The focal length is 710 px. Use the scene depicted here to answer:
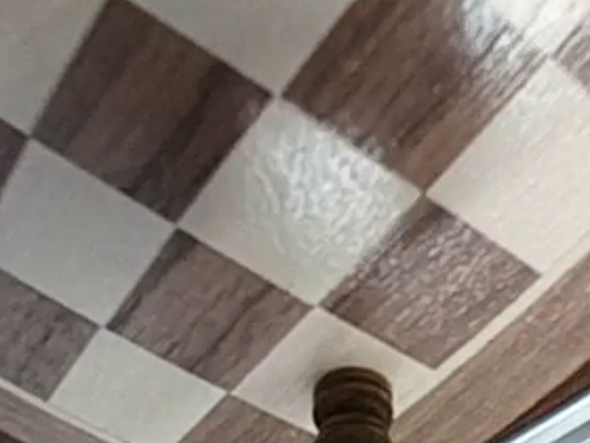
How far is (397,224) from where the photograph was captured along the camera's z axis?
12.0cm

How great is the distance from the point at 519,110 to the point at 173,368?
8.4 cm

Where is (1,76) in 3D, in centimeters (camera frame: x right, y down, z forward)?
(-4.8, -2.3, 10.8)

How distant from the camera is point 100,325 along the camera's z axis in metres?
0.14

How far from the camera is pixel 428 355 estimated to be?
13.7 cm

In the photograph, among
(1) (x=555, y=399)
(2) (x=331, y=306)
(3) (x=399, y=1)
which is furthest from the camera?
(1) (x=555, y=399)

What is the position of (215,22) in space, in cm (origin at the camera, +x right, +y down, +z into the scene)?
(-1.2, -2.9, 10.2)

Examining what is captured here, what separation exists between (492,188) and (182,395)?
0.254 feet

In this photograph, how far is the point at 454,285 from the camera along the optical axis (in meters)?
0.13

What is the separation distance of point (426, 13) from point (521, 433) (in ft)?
0.44

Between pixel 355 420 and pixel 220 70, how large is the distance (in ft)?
0.23

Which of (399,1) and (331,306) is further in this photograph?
(331,306)

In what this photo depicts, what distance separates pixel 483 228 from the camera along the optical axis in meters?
0.12

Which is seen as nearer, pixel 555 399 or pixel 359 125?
pixel 359 125

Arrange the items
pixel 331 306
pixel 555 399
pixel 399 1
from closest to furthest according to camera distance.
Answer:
pixel 399 1, pixel 331 306, pixel 555 399

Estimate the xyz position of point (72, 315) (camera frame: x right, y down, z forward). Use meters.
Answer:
(-0.044, 0.019, 0.136)

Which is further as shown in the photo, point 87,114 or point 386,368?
point 386,368

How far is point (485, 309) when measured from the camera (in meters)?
0.13

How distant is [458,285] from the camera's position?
12.7 cm

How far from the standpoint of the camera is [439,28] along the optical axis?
3.96 inches

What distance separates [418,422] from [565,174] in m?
0.07

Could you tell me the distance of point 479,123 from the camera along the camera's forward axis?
0.358 feet

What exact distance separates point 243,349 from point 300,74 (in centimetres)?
5.8
